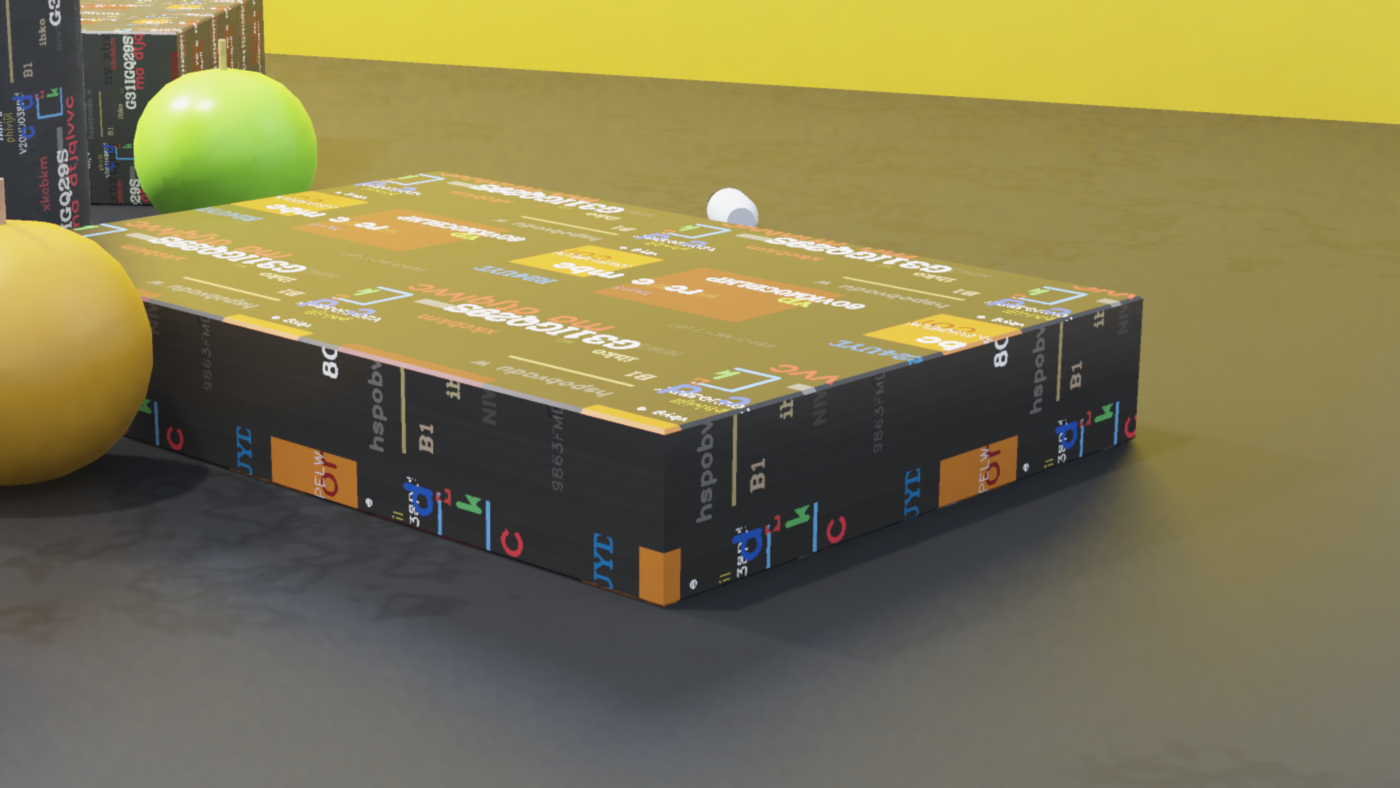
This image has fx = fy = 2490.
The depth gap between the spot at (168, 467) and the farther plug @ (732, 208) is 26.4 cm.
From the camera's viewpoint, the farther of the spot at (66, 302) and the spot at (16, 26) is the spot at (16, 26).
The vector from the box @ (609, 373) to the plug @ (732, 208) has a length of 32.8 cm.
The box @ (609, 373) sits 52.4 cm from the camera.
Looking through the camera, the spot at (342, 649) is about 46.7 cm away.
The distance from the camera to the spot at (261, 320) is 56.8 cm.
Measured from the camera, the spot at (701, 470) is 49.1 cm away.
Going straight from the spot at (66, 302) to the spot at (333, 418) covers 6.3 cm.
